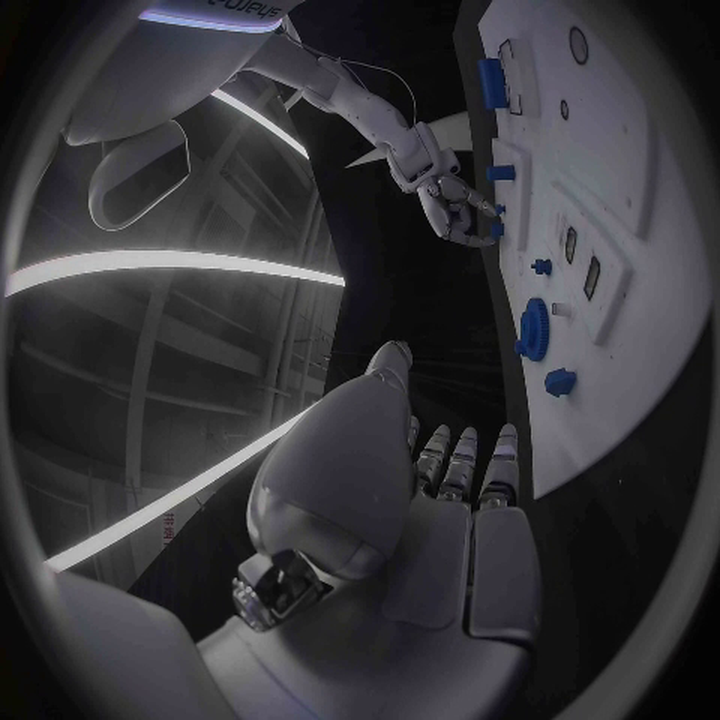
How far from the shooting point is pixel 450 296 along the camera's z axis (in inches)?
48.87

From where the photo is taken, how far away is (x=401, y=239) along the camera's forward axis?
130.6 cm

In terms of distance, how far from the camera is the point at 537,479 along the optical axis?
15.4cm

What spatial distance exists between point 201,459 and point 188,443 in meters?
0.230

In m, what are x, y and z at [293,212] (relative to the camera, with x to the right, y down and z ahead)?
(-1.077, -1.845, 2.749)

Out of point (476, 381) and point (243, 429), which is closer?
point (476, 381)

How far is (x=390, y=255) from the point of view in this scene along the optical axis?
1.406 meters

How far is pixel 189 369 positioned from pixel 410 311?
7.104 feet

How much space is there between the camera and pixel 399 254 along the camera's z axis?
1367 mm

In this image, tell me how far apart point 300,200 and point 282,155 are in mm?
661

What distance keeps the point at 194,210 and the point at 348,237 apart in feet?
5.930

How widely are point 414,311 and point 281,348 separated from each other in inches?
57.69

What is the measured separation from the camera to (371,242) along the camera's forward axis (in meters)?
1.398

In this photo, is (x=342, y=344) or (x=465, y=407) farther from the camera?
(x=342, y=344)

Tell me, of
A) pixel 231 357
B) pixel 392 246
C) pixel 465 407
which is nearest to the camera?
pixel 465 407

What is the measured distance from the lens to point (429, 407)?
3.606 feet

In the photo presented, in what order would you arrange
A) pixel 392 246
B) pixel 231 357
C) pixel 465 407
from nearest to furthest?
pixel 465 407 → pixel 392 246 → pixel 231 357

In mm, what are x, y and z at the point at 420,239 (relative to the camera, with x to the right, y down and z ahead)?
(382, -653, 1247)

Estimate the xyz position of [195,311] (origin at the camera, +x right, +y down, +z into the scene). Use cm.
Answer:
(-173.4, -42.0, 169.1)

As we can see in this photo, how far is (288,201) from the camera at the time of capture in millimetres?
2651

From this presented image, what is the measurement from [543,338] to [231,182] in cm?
300.0

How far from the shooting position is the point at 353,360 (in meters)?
1.420

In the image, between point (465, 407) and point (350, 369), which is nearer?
point (465, 407)
